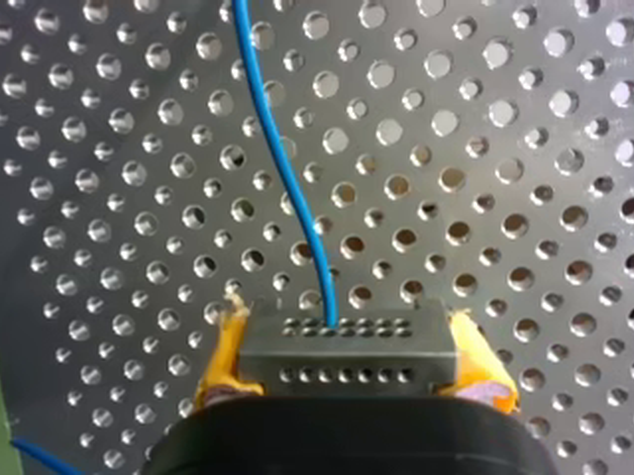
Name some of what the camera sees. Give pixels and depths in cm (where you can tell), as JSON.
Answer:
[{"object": "shiny table", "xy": [559, 149], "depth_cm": 20.7}, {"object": "grey connector", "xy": [347, 343], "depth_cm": 11.2}, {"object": "blue cable", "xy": [278, 149]}]

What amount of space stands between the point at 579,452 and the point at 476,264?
0.282 feet

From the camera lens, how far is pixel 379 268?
22.9 centimetres

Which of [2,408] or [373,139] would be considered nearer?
[373,139]

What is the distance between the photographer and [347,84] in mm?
215

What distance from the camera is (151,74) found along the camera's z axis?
0.226 metres

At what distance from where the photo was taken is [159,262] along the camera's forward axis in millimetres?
241

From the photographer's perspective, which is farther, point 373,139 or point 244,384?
point 373,139

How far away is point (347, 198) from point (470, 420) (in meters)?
0.151

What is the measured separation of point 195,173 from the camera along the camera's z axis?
231 millimetres

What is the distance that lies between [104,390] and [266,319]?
0.544 ft

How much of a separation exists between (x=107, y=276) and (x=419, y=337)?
169 millimetres

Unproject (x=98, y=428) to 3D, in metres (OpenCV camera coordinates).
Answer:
(-0.095, 0.083, 0.262)

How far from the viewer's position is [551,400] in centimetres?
22.6

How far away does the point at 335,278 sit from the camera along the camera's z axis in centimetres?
23.2

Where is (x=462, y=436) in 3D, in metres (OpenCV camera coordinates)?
(0.019, 0.026, 0.078)

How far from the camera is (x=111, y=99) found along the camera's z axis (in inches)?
9.08

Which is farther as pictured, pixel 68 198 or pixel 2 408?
pixel 2 408
